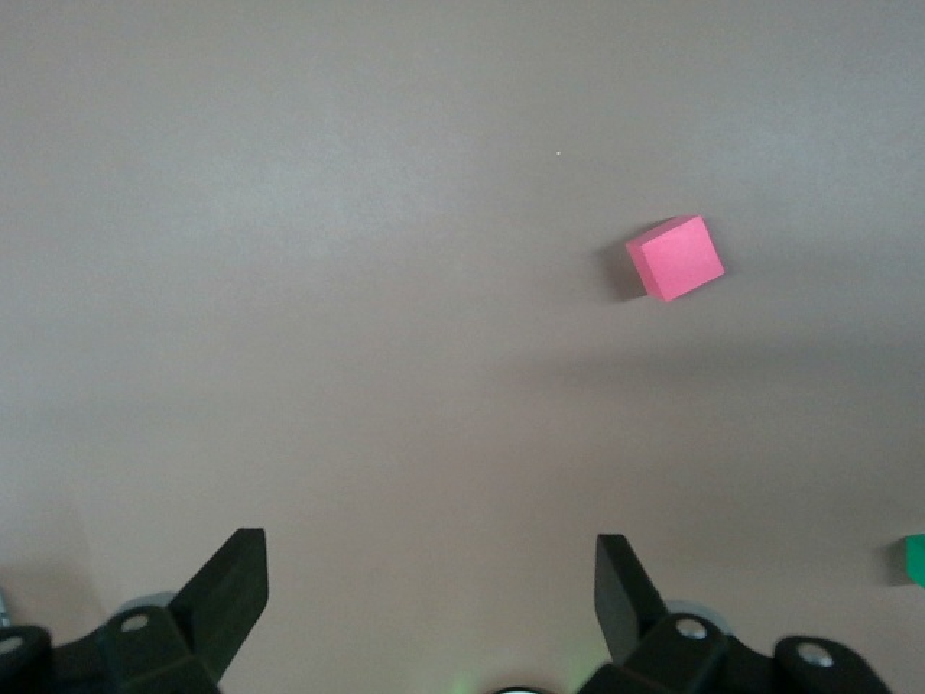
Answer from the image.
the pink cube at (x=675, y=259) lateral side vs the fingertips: Right
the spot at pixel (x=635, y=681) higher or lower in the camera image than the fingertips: Lower
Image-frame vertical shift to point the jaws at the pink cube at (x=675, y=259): Up
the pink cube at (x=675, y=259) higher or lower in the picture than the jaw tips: Higher
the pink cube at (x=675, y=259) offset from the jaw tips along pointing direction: 36 centimeters
